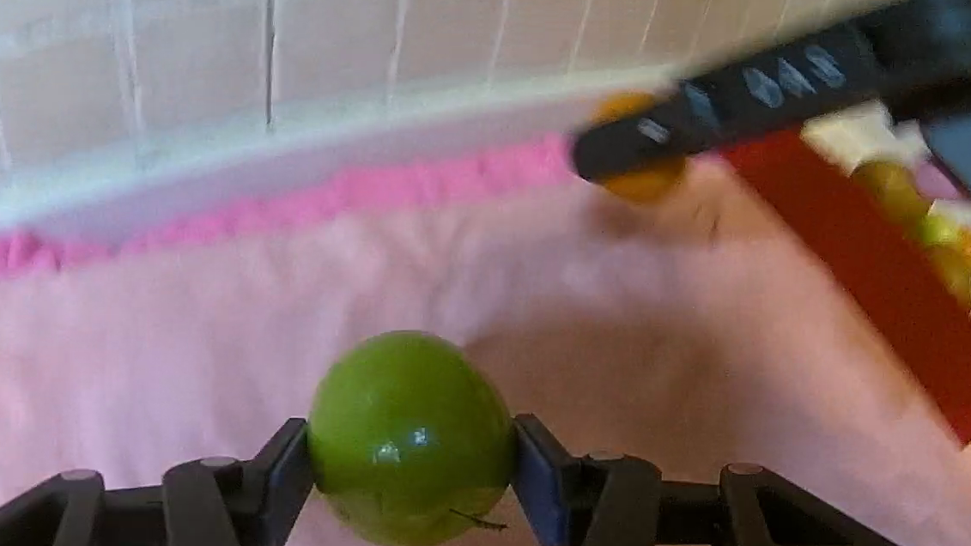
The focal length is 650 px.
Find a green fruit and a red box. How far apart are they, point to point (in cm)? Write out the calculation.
Green fruit: at (409, 435), depth ≈ 12.5 cm
Red box: at (872, 277), depth ≈ 33.3 cm
Offset in the image plane ≈ 29.6 cm
Depth offset = 33.3 - 12.5 = 20.8 cm
Distance = sqrt(offset in the image plane^2 + depth offset^2) = sqrt(29.6^2 + 20.8^2) = 36.2 cm
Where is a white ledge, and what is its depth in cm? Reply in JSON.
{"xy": [235, 174], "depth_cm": 35.0}
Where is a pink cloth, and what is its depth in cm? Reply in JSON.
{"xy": [63, 407], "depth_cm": 23.0}
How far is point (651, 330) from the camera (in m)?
0.307
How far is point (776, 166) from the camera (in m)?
0.389
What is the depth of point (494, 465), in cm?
13.0
